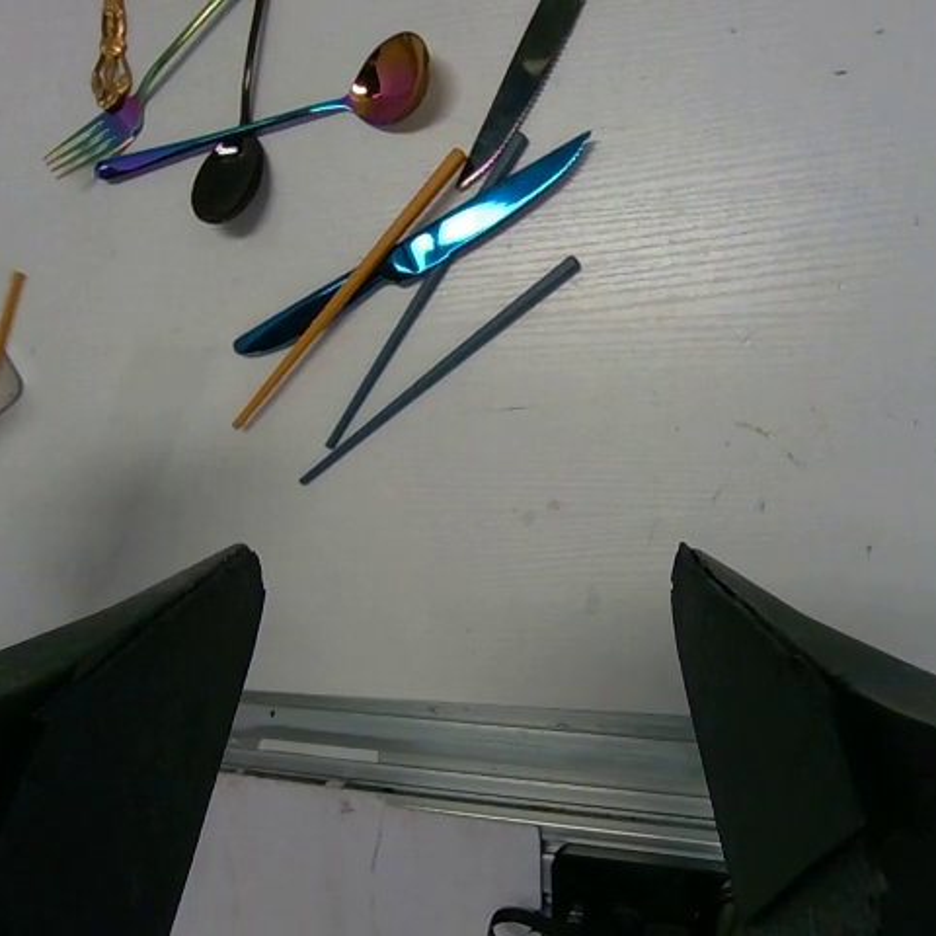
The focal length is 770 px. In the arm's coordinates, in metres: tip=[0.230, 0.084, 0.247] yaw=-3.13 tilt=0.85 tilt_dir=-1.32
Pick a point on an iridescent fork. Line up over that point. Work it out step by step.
Iridescent fork: pixel (114, 127)
Going straight down, the gripper lands at: (612, 482)
Error right in the picture ≈ -0.283 m
Error up in the picture ≈ 0.196 m
Picture right, in the arm's axes = (cos(yaw), sin(yaw)) = (cos(-3.13), sin(-3.13)) = (-1.000, -0.012)
Picture up, in the arm's axes = (-sin(yaw), cos(yaw)) = (0.012, -1.000)
Move = error right · picture right + error up · picture up = -0.283 · (-1.000, -0.012) + 0.196 · (0.012, -1.000) = (0.285, -0.193) m
New position = tip + move = (0.230, 0.084) + (0.285, -0.193) = (0.515, -0.109) m
Length of the move = √(0.285² + (-0.193)²) = 0.344 m
Lined up to begin with (within 0.02 m)? 0.344 ≥ 0.02, so no
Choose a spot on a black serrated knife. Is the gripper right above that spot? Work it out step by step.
Black serrated knife: pixel (539, 53)
Going straight down, the gripper lands at: (612, 482)
Error right in the picture ≈ -0.037 m
Error up in the picture ≈ 0.207 m
Picture right, in the arm's axes = (cos(yaw), sin(yaw)) = (cos(-3.13), sin(-3.13)) = (-1.000, -0.012)
Picture up, in the arm's axes = (-sin(yaw), cos(yaw)) = (0.012, -1.000)
Move = error right · picture right + error up · picture up = -0.037 · (-1.000, -0.012) + 0.207 · (0.012, -1.000) = (0.039, -0.207) m
New position = tip + move = (0.230, 0.084) + (0.039, -0.207) = (0.269, -0.123) m
Length of the move = √(0.039² + (-0.207)²) = 0.211 m
Lined up (within 0.02 m)? 0.211 ≥ 0.02, so no
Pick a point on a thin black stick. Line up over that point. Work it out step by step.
Thin black stick: pixel (568, 268)
Going straight down, the gripper lands at: (612, 482)
Error right in the picture ≈ -0.022 m
Error up in the picture ≈ 0.104 m
Picture right, in the arm's axes = (cos(yaw), sin(yaw)) = (cos(-3.13), sin(-3.13)) = (-1.000, -0.012)
Picture up, in the arm's axes = (-sin(yaw), cos(yaw)) = (0.012, -1.000)
Move = error right · picture right + error up · picture up = -0.022 · (-1.000, -0.012) + 0.104 · (0.012, -1.000) = (0.023, -0.104) m
New position = tip + move = (0.230, 0.084) + (0.023, -0.104) = (0.253, -0.020) m
Length of the move = √(0.023² + (-0.104)²) = 0.107 m
Lined up to begin with (within 0.02 m)? 0.107 ≥ 0.02, so no
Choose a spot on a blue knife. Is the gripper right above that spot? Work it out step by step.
Blue knife: pixel (478, 219)
Going straight down, the gripper lands at: (612, 482)
Error right in the picture ≈ -0.067 m
Error up in the picture ≈ 0.130 m
Picture right, in the arm's axes = (cos(yaw), sin(yaw)) = (cos(-3.13), sin(-3.13)) = (-1.000, -0.012)
Picture up, in the arm's axes = (-sin(yaw), cos(yaw)) = (0.012, -1.000)
Move = error right · picture right + error up · picture up = -0.067 · (-1.000, -0.012) + 0.130 · (0.012, -1.000) = (0.069, -0.129) m
New position = tip + move = (0.230, 0.084) + (0.069, -0.129) = (0.299, -0.045) m
Length of the move = √(0.069² + (-0.129)²) = 0.146 m
Lined up (within 0.02 m)? 0.146 ≥ 0.02, so no
